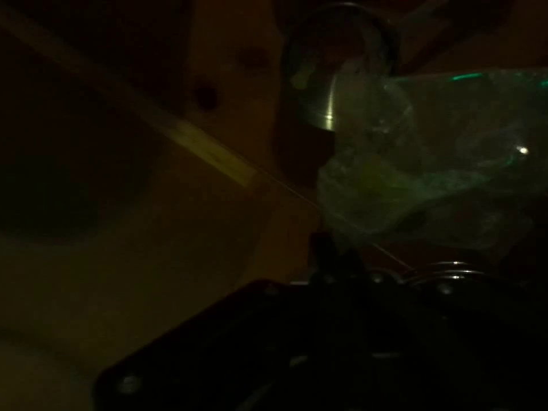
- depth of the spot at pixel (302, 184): 39 cm.
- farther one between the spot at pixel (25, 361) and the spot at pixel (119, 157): The spot at pixel (119, 157).
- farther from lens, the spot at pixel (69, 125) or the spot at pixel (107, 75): The spot at pixel (107, 75).
